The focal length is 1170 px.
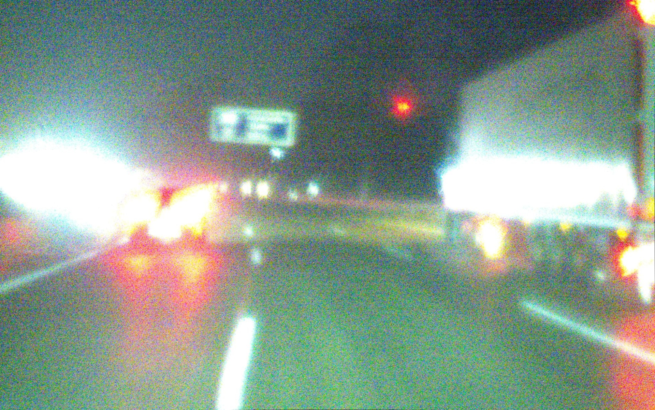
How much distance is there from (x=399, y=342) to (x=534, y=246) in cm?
1294

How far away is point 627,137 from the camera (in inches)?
556

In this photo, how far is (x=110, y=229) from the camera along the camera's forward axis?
2774 cm

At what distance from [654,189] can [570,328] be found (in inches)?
82.8

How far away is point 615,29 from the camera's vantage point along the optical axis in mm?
16334

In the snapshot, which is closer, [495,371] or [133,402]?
[133,402]

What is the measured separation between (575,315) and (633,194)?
1.65m

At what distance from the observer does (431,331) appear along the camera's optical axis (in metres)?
13.1

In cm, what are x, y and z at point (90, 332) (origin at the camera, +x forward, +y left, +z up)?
(1295, 260, -145)

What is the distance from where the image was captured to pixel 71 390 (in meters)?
9.15

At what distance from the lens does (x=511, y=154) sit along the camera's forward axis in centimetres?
2334

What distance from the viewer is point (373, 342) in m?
12.2

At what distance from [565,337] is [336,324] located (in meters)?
2.54

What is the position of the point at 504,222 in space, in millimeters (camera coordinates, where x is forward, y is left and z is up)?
(24665, -3781, -458)

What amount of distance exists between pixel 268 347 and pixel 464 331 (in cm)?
240

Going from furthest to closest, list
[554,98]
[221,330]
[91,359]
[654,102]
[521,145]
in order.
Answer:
[521,145] > [554,98] > [654,102] > [221,330] > [91,359]

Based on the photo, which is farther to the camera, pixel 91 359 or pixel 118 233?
pixel 118 233

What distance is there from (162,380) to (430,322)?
5.01m

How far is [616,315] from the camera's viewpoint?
1449 centimetres

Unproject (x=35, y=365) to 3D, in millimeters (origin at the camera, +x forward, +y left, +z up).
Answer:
(10202, 2526, -1424)

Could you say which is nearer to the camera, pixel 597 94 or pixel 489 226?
pixel 597 94

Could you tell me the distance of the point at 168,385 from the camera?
30.3 ft

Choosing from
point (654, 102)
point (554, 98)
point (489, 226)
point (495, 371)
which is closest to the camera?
point (495, 371)
